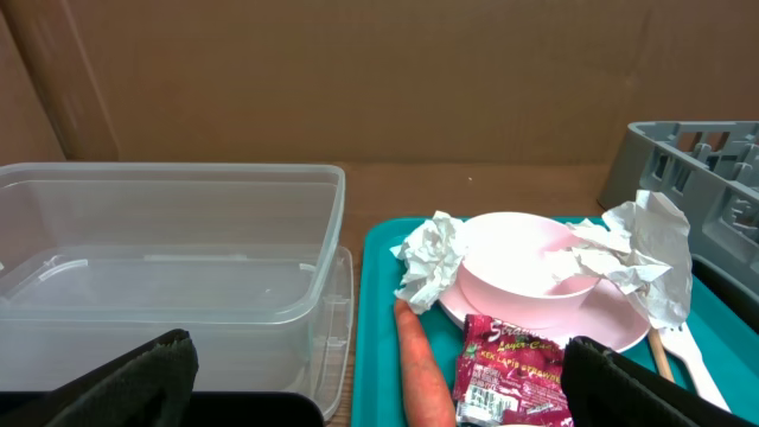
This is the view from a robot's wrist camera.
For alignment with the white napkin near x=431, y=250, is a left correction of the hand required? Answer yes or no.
No.

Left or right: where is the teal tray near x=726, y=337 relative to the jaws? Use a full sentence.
Aligning the TCP with the teal tray near x=726, y=337 requires a shift to the right.

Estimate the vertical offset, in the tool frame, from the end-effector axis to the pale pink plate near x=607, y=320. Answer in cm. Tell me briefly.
Shift 14.0 cm down.

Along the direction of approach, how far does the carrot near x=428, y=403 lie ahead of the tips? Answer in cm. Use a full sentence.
For the fingertips to be even with the carrot near x=428, y=403, the arm must advance 8.3 cm.

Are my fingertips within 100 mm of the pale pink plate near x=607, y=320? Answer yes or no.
No.

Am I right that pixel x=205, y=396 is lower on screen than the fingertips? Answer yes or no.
Yes.

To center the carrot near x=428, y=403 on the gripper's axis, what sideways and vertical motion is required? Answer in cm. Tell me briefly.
Go 2.9 cm right and 12.7 cm down.

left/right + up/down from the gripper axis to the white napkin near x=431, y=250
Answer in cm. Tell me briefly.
Go 3.9 cm right and 8.3 cm down.

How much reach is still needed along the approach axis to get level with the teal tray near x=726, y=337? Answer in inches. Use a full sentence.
Looking down the gripper's axis, the fingertips are behind the teal tray near x=726, y=337 by 6.1 in.

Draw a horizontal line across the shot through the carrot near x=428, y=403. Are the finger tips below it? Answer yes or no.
No.

